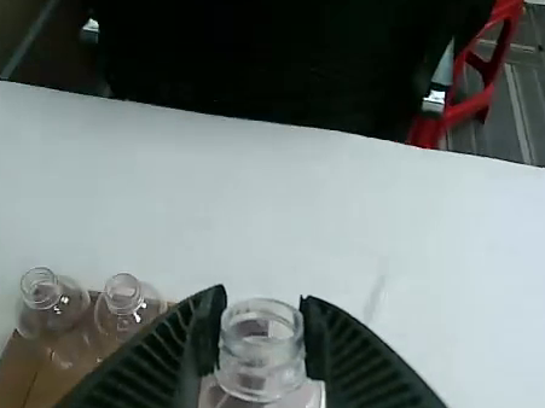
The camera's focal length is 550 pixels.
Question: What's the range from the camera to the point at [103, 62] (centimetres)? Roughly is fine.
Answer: 69 cm

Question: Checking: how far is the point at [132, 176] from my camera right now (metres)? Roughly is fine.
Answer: 0.48 m

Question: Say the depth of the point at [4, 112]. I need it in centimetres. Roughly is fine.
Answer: 52 cm

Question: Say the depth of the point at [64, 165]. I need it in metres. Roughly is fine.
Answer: 0.48 m

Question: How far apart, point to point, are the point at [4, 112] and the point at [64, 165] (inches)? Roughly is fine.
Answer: 4 in

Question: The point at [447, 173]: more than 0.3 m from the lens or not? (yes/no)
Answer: yes

